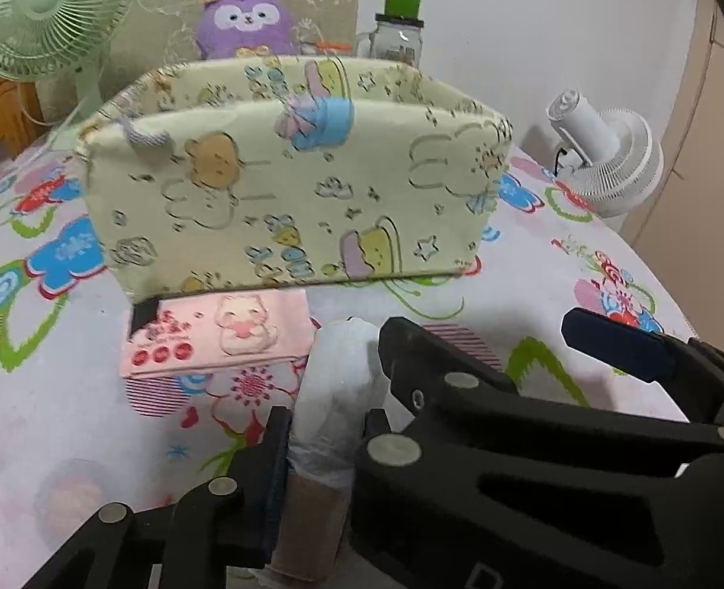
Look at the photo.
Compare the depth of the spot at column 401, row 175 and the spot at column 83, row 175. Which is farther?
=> spot at column 401, row 175
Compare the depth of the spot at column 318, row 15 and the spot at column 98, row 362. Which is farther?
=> spot at column 318, row 15
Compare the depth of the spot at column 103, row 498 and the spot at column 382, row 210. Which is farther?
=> spot at column 382, row 210
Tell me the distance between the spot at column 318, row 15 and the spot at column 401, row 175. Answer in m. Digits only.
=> 0.530
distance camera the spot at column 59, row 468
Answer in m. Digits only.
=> 0.100
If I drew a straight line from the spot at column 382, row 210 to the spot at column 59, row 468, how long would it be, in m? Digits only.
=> 0.186
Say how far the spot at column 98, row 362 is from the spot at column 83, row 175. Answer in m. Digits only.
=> 0.090
